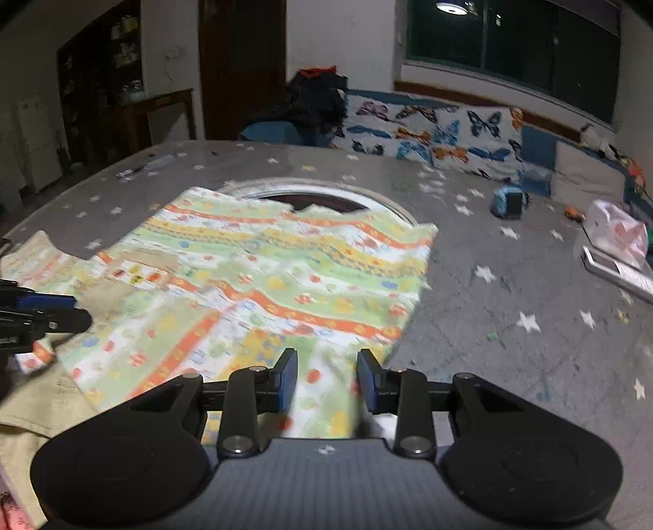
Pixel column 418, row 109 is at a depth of 62.7 in.
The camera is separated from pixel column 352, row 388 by 6.3 in.
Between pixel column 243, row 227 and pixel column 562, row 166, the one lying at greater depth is pixel column 562, row 166.
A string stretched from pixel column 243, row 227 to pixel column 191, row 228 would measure 2.6 in.
